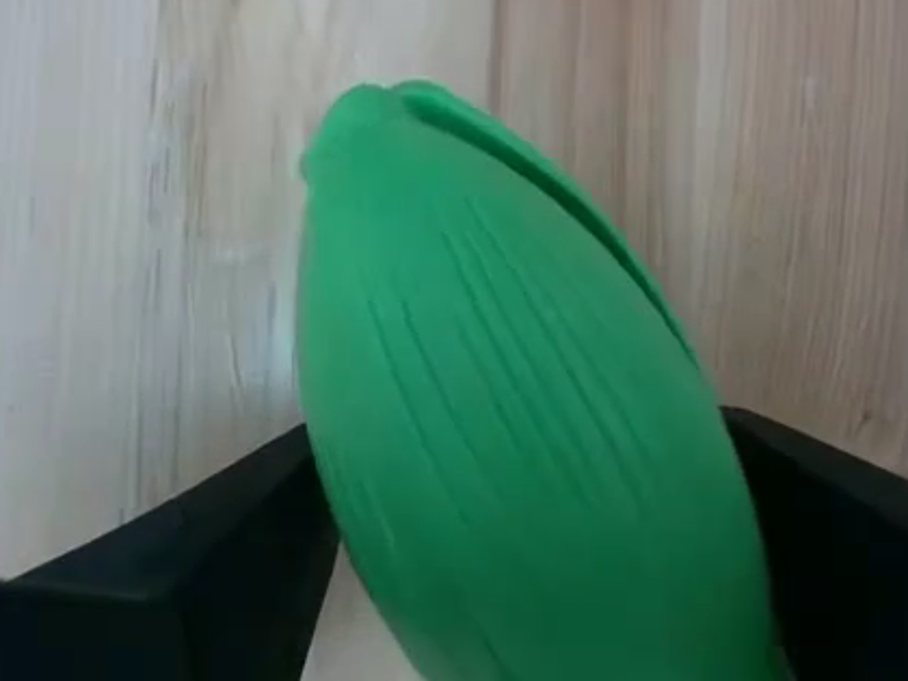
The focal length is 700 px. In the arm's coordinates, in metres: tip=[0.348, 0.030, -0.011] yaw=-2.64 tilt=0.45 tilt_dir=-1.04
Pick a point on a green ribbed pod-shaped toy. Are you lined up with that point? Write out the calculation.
Green ribbed pod-shaped toy: pixel (506, 396)
Going straight down, the gripper lands at: (525, 438)
Error right in the image ≈ -0.005 m
Error up in the image ≈ 0.007 m
Image right, in the arm's axes = (cos(yaw), sin(yaw)) = (cos(-2.64), sin(-2.64)) = (-0.877, -0.481)
Image up, in the arm's axes = (-sin(yaw), cos(yaw)) = (0.481, -0.877)
Move = error right · image right + error up · image up = -0.005 · (-0.877, -0.481) + 0.007 · (0.481, -0.877) = (0.008, -0.004) m
New position = tip + move = (0.348, 0.030) + (0.008, -0.004) = (0.356, 0.026) m
Distance to move = √(0.008² + (-0.004)²) = 0.009 m
Lined up (within 0.02 m)? 0.009 < 0.02, so yes
